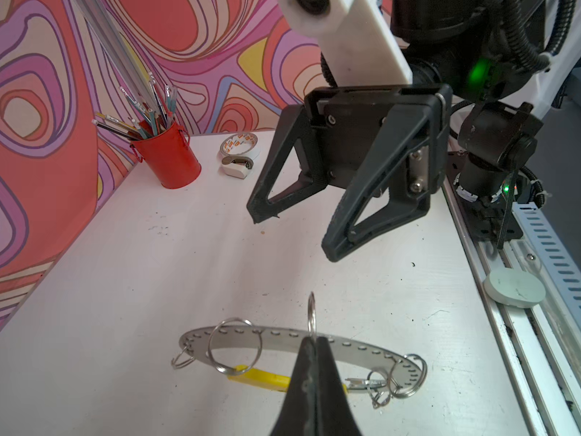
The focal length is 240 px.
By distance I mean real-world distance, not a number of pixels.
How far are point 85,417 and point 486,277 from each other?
53.1 centimetres

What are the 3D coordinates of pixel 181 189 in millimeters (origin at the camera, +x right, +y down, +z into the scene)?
(-237, -60, 565)

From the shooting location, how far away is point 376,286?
33.6 cm

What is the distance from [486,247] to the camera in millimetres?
334

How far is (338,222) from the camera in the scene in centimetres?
11.5

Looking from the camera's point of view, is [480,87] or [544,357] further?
[544,357]

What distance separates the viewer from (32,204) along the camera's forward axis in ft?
1.639

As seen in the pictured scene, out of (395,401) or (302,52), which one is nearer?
(395,401)

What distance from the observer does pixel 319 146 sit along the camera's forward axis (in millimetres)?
184

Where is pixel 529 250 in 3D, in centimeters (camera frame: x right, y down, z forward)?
(34.2, 4.3, 31.5)

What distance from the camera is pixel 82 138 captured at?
1.902ft

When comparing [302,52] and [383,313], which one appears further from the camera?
[302,52]

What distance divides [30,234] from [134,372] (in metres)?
0.350

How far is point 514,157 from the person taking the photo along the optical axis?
286mm

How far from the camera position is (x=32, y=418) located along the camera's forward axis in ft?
1.092

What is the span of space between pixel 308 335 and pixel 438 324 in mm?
270

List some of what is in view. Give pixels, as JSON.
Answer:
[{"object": "keyring", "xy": [250, 334]}]

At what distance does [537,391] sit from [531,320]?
7.7cm
